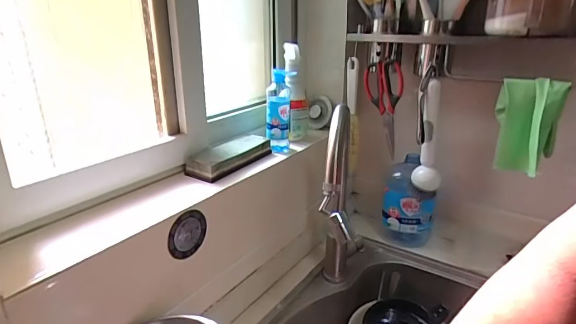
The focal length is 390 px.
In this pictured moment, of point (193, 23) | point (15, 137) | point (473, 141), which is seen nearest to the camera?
point (193, 23)

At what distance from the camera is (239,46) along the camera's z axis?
975 mm

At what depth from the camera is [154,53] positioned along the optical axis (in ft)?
2.12

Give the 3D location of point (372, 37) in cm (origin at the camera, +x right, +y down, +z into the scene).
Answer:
(18.0, -26.6, 84.5)

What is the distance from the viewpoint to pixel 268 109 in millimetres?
808

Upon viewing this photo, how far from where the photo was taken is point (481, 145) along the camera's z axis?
0.89m

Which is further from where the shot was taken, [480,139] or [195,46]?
[480,139]

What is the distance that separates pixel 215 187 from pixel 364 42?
1.602ft

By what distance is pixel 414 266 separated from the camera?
2.979ft

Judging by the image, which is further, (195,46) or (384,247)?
(384,247)

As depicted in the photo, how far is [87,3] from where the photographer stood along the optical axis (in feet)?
2.10

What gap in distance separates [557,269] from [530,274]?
0.02 m

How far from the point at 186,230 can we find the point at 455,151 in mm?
620

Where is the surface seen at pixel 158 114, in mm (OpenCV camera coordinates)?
(-223, -82, 679)

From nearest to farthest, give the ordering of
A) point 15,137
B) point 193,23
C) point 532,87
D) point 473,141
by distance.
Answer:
point 193,23, point 532,87, point 15,137, point 473,141

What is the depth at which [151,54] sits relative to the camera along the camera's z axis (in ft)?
2.13

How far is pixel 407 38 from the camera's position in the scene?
31.63 inches

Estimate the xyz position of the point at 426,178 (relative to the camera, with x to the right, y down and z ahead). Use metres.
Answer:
(0.293, 0.035, 0.833)

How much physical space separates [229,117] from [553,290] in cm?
67.4

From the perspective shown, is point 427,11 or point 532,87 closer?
point 532,87

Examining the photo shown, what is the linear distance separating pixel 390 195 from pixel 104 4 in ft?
2.31

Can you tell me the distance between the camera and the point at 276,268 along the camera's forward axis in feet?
2.68

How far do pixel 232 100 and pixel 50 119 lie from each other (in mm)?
486
